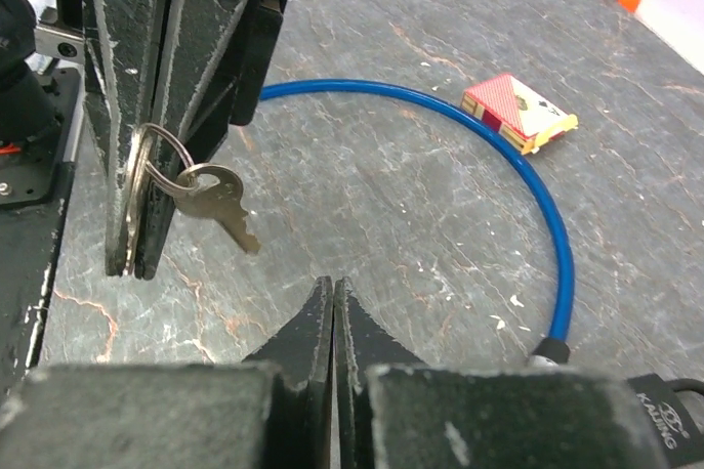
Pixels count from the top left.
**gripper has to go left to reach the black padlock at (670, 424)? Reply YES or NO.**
NO

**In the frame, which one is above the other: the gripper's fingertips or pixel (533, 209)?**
pixel (533, 209)

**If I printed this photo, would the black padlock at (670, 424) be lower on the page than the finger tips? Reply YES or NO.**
YES

